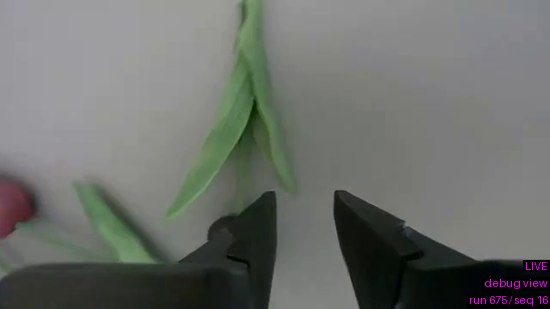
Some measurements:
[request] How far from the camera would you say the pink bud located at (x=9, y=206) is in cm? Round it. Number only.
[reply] 16
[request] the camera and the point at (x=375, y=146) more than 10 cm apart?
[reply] yes
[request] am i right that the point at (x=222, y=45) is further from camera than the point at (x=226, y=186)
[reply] no
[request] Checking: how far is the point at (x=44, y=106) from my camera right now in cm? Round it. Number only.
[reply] 15
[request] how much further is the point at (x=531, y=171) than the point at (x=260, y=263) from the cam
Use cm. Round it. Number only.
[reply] 8
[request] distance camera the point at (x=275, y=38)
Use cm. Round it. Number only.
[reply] 13
